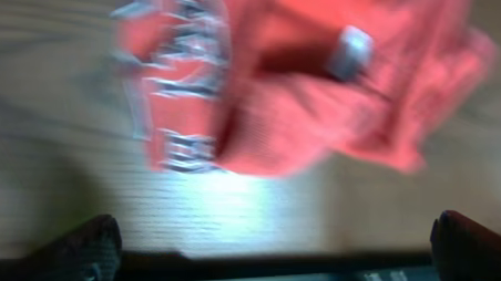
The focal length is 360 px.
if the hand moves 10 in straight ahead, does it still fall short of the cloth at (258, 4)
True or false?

False.

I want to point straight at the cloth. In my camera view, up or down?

Up.

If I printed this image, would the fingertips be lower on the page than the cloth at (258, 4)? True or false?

True.

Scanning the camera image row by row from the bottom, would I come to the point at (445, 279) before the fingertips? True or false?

True.

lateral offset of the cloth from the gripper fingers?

0.4 in left.

